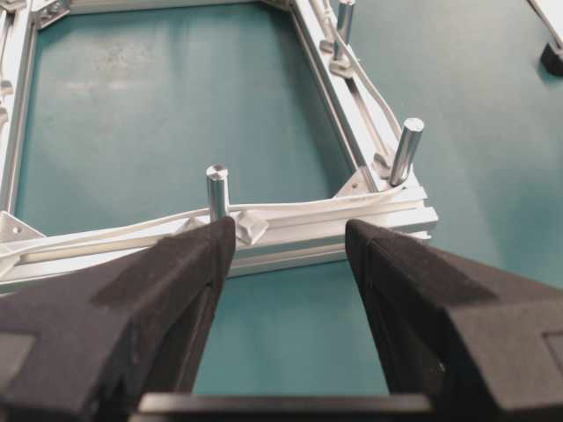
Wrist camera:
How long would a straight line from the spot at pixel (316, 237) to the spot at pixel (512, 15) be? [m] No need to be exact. 0.40
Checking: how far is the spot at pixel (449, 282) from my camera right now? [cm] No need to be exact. 9
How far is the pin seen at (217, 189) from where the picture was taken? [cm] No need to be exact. 31
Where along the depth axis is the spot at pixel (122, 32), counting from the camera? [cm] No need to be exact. 54
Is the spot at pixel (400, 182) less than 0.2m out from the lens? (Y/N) N
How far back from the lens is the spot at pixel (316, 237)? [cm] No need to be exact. 35
